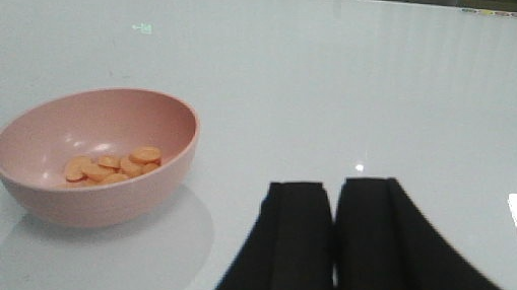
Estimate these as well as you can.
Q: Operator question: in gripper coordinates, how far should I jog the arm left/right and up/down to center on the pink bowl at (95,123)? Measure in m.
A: 0.188 m left and 0.103 m down
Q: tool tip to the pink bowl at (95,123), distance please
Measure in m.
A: 0.345 m
